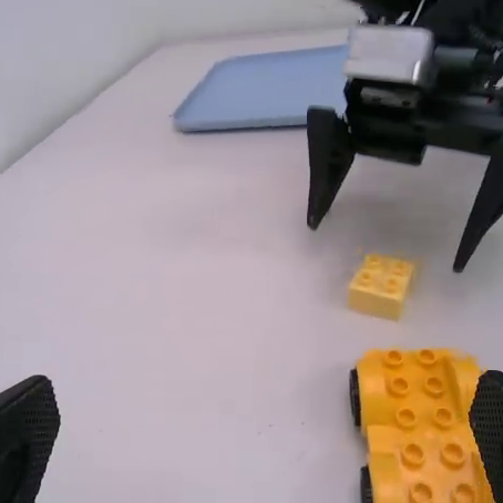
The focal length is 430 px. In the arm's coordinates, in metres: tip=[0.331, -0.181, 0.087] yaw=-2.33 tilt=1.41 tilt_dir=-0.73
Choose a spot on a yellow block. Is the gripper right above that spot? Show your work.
Yellow block: pixel (380, 284)
Going straight down, the gripper lands: below the picture
Error right in the picture ~ 0.054 m
Error up in the picture ~ 0.145 m
Picture right, in the arm's axes = (cos(yaw), sin(yaw)) = (cos(-2.33), sin(-2.33)) = (-0.688, -0.725)
Picture up, in the arm's axes = (-sin(yaw), cos(yaw)) = (0.725, -0.688)
Move = error right * picture right + error up * picture up = 0.054 * (-0.688, -0.725) + 0.145 * (0.725, -0.688) = (0.068, -0.139) m
New position = tip + move = (0.331, -0.181) + (0.068, -0.139) = (0.399, -0.320) m
Length of the move = sqrt(0.068**2 + (-0.139)**2) = 0.155 m
Lined up (within 0.02 m)? 0.155 >= 0.02, so no
